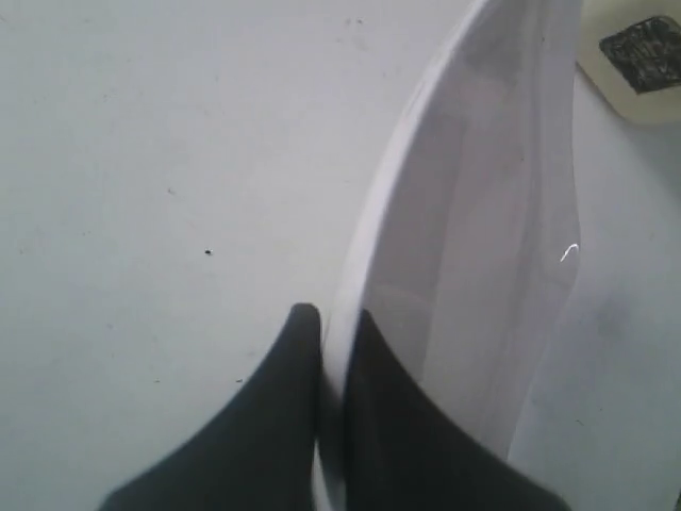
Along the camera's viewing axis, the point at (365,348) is 102 millimeters out.
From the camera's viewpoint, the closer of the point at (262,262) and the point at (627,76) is the point at (262,262).
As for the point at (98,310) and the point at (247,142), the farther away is the point at (247,142).
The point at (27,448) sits 235 millimeters from the camera.
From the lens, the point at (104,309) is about 256 millimeters away.
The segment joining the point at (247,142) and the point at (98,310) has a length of 118 millimeters.
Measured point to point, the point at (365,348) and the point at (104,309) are 195 millimeters apart.
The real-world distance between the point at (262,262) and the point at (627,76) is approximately 273 millimeters.
